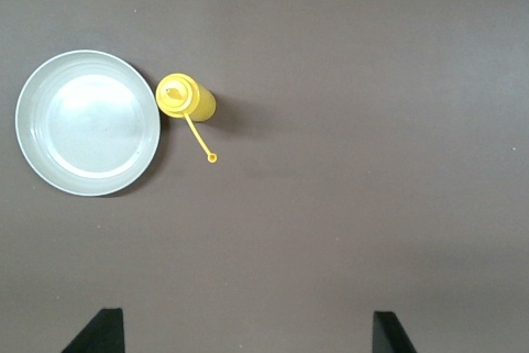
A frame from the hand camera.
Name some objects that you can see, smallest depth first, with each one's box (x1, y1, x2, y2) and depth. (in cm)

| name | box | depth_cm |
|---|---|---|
| yellow squeeze bottle | [156, 73, 218, 163] | 45.1 |
| white plate | [15, 51, 161, 196] | 59.7 |

